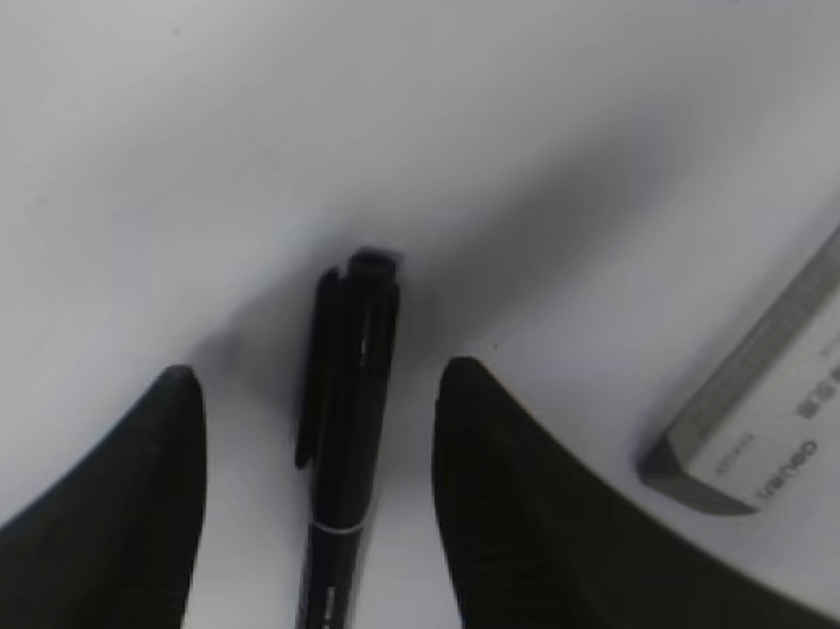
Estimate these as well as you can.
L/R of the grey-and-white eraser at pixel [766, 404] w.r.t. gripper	right
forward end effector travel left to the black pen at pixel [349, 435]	0.6 cm
